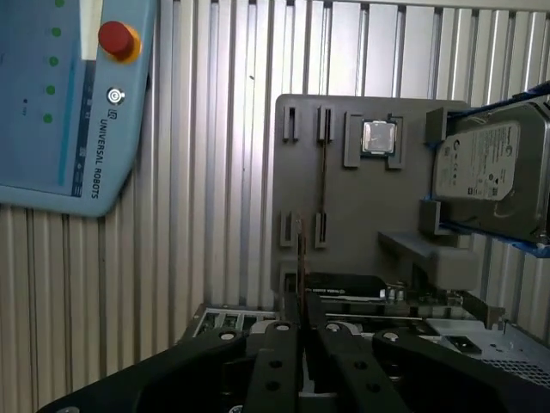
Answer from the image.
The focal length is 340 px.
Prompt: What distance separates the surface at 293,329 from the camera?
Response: About 11.9 cm.

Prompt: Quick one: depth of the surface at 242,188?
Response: About 37.3 cm.

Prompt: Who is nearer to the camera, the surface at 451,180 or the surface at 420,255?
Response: The surface at 420,255.

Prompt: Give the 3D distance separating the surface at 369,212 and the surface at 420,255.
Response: About 11.0 cm.

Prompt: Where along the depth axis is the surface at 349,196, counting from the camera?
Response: About 36.7 cm.

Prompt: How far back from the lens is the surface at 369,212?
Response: About 37.0 cm.

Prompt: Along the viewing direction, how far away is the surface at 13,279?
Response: About 38.1 cm.

